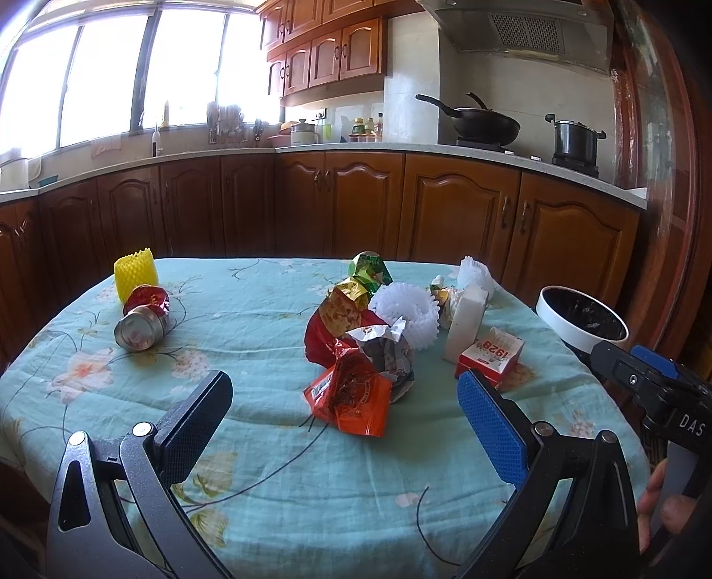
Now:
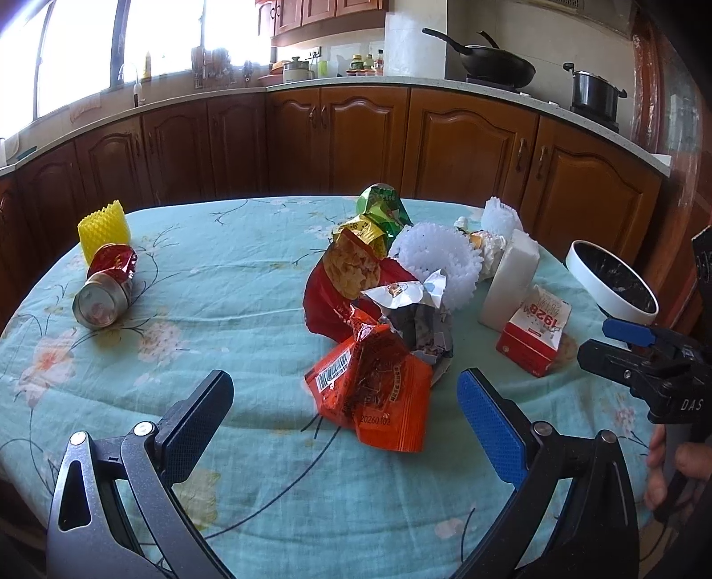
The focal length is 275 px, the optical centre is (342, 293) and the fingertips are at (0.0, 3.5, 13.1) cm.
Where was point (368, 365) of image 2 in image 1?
[346, 377]
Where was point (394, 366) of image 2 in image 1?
[365, 380]
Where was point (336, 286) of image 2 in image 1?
[328, 329]
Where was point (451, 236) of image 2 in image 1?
[417, 292]
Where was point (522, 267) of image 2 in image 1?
[471, 312]
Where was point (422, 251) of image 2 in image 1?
[393, 304]
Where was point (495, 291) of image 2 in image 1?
[452, 333]
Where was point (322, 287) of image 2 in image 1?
[318, 329]
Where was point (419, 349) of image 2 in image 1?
[385, 371]
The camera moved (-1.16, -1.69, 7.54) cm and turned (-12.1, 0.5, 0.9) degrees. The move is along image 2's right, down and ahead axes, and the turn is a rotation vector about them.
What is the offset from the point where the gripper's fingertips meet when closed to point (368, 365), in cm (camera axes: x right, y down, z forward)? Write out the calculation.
In image 1: (346, 377)
Lens distortion: small
Corrected for the turn = (346, 377) rotated by (12.1, -0.5, -0.9) degrees = (344, 316)
Parallax in y = 316 - 365 = -49 px
Pixels from centre = 316 - 293 = 23 px
Depth = (focal length * move down - pixels from centre * move ahead) / parallax = (275 * (-1.69) - 23 * 7.54) / (-49) = (-464.75 - 173.42) / (-49) = -638.17 / (-49) = 13.0 cm
Right of the camera = (x - centre x) * depth / focal length = (368 - 342) * 13.0 / 275 = 1.2 cm
Down from the camera = (y - centre y) * depth / focal length = (365 - 293) * 13.0 / 275 = 3.4 cm
From the fingertips = (right, down, depth) - fingertips = (1.2, 3.4, 13.0) - (0.0, 3.5, 13.1) = (1.2, -0.1, -0.1) cm
Between the fingers? yes
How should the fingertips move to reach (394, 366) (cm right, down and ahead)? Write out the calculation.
In image 1: (365, 380)
Lens distortion: small
Corrected for the turn = (365, 380) rotated by (12.1, -0.5, -0.9) degrees = (363, 319)
Parallax in y = 319 - 366 = -47 px
Pixels from centre = 319 - 293 = 26 px
Depth = (focal length * move down - pixels from centre * move ahead) / parallax = (275 * (-1.69) - 26 * 7.54) / (-47) = (-464.75 - 196.04) / (-47) = -660.79 / (-47) = 14.1 cm
Right of the camera ~ 2.7 cm
Down from the camera ~ 3.9 cm
From the fingertips = (right, down, depth) - fingertips = (2.7, 3.9, 14.1) - (0.0, 3.5, 13.1) = (2.7, 0.4, 1.0) cm
Between the fingers? maybe
